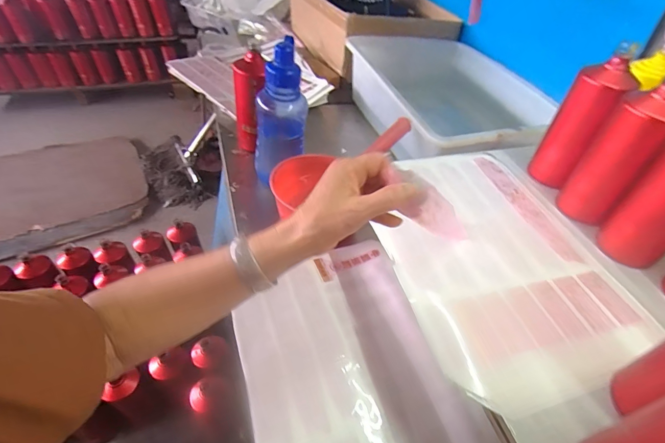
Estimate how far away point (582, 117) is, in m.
0.51
